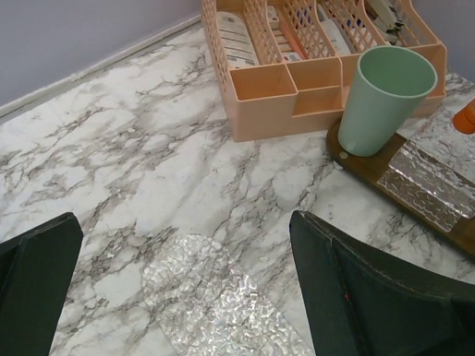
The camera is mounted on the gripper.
Q1. Picture-wise, does getting the brown wooden tray at column 472, row 234 to the green cup require moving it down or up?
A1. up

Q2. Across the image, toward the green cup, which way does the brown wooden tray at column 472, row 234 need to go? Left or right?
A2. left

